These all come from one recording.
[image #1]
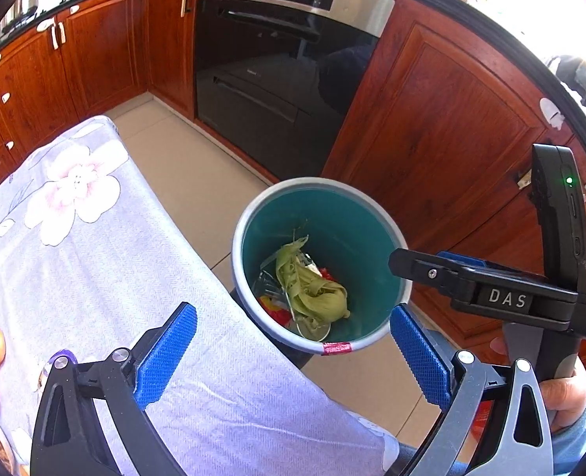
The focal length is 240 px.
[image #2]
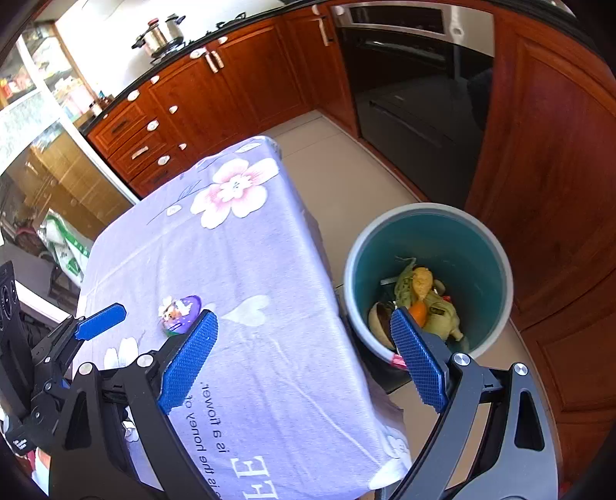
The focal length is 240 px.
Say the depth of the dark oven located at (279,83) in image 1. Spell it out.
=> Fifty centimetres.
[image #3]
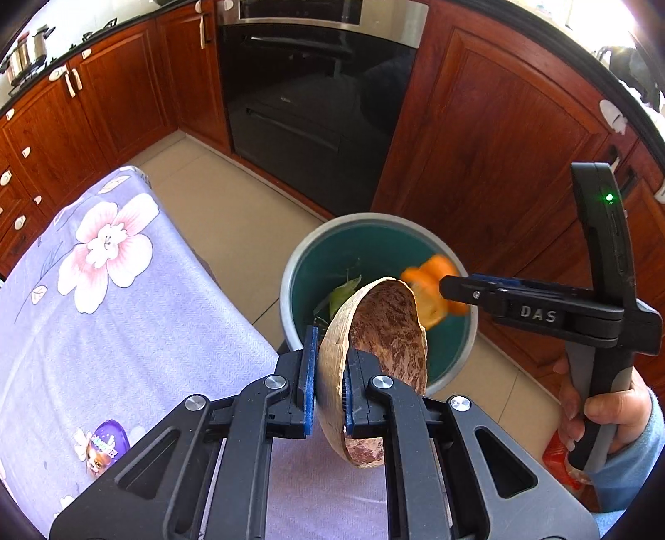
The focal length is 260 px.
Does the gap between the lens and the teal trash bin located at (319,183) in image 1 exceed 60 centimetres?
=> No.
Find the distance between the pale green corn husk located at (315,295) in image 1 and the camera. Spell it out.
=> Thirty-nine centimetres.
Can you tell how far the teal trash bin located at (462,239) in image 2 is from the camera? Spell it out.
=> Thirty centimetres.
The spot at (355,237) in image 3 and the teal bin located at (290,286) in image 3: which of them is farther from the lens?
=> The spot at (355,237) in image 3.
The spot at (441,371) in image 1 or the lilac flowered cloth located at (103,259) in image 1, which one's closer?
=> The spot at (441,371) in image 1.
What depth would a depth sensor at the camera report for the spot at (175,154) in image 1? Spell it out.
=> Eighty-six centimetres.
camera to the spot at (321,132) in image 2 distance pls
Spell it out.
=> One hundred twenty-two centimetres.
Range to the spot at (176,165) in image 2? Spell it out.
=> One hundred twenty centimetres.
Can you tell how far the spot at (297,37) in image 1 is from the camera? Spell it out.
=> Thirty-eight centimetres.
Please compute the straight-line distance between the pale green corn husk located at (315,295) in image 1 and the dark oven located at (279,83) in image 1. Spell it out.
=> Forty-nine centimetres.
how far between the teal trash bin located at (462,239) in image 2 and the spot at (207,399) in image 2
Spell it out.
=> Forty centimetres.
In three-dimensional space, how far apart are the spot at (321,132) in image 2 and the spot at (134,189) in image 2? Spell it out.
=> One hundred twenty centimetres.
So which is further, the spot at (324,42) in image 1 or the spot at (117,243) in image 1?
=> The spot at (324,42) in image 1.
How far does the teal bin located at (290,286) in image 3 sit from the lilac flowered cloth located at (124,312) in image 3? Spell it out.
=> Seventeen centimetres.
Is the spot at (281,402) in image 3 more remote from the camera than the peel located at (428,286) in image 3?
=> No.
